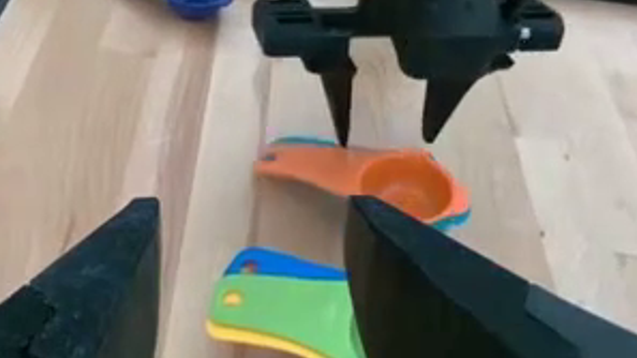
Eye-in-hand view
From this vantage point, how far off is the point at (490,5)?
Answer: around 37.4 cm
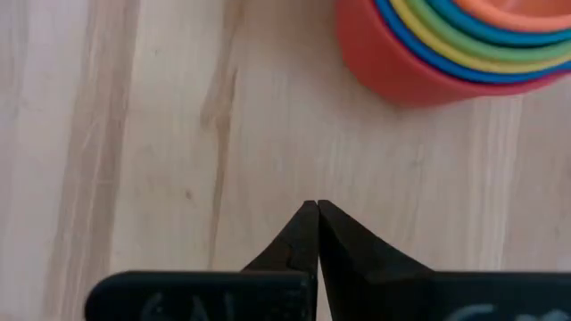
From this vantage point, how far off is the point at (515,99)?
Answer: around 14.1 cm
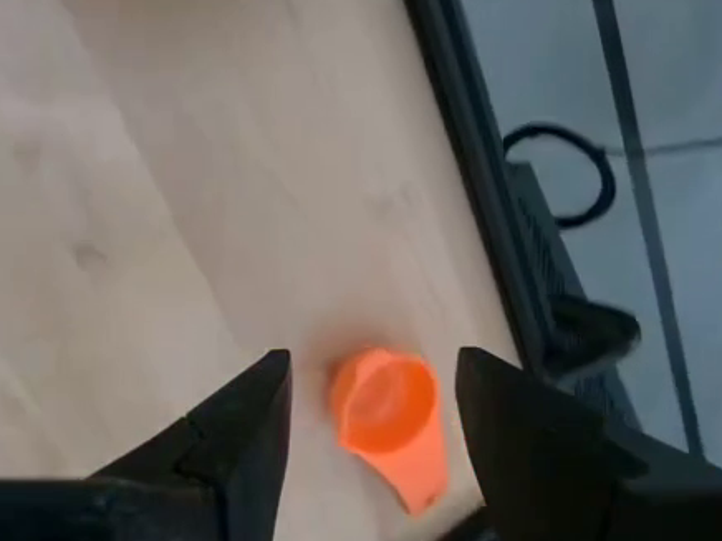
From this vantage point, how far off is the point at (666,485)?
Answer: around 5.8 cm
